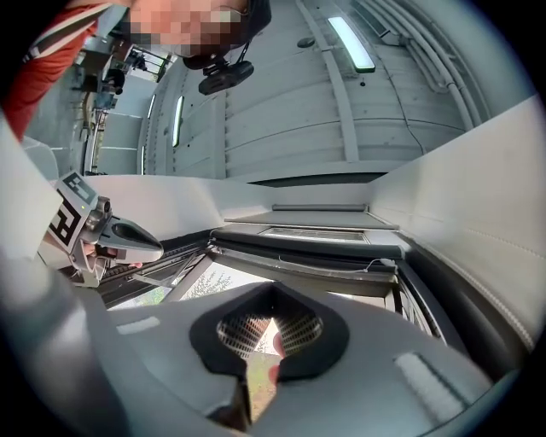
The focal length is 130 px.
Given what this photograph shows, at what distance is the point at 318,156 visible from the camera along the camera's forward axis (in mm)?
1255

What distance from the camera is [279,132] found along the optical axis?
141.4cm

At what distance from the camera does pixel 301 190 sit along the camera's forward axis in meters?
1.064

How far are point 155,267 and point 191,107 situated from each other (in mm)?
3540

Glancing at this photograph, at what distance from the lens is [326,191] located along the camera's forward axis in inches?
38.16

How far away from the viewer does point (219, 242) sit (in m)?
0.516

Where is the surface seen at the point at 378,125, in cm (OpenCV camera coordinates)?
(105.2, -90.1, 89.6)

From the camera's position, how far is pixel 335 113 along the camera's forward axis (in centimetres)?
107.6

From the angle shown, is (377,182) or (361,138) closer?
(377,182)

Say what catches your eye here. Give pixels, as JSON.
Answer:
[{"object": "thin cord", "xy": [369, 265]}]

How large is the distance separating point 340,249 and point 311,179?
96.4cm

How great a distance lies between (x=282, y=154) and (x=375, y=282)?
1.506 m

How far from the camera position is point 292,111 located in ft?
4.224

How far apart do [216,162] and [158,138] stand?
2.888 m

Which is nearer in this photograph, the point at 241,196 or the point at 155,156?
the point at 241,196

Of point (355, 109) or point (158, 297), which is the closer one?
point (158, 297)

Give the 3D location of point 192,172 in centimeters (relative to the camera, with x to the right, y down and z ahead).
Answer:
(-161.2, -93.9, 239.1)

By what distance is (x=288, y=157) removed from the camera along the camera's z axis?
1.412 meters
